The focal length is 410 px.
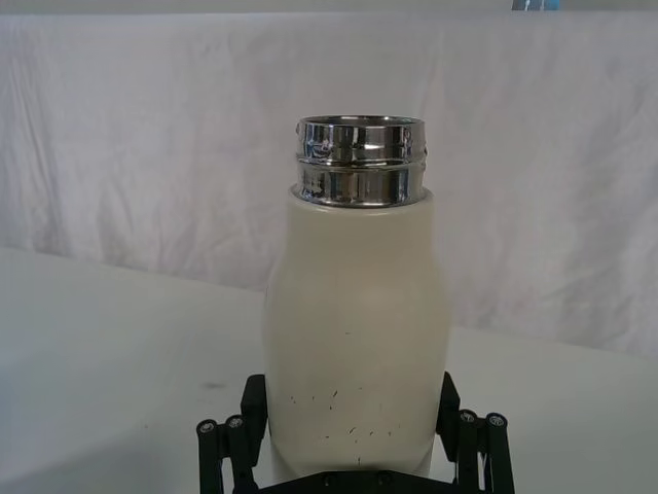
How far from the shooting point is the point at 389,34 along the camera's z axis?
411 mm

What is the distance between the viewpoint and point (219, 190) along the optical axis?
0.533m

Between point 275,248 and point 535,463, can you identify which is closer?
point 535,463

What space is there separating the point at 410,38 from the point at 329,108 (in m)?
0.109

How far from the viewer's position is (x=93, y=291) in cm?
48.0

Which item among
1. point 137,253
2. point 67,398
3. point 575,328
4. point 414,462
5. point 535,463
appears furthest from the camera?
point 137,253

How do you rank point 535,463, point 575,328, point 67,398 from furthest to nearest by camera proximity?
point 575,328, point 67,398, point 535,463

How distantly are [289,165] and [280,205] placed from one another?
0.175 ft

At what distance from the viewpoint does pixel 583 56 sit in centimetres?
37.1

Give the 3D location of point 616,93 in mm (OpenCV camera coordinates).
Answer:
(265, -150, 374)

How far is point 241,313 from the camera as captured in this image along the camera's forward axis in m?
0.448

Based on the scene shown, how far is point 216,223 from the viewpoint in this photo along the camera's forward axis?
55.2cm

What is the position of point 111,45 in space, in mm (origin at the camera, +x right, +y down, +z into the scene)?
(-278, -261, 504)

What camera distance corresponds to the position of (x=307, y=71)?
0.447m

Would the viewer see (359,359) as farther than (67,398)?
No

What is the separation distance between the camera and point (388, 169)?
11.6cm

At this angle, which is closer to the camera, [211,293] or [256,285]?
[211,293]

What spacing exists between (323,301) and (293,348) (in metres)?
0.022

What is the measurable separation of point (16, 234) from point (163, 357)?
49.5cm

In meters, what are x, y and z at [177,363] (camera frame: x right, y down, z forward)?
(-0.140, 0.100, 0.364)

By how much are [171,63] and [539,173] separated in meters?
0.443

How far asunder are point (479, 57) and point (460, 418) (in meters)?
0.366

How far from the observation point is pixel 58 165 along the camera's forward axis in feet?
1.953
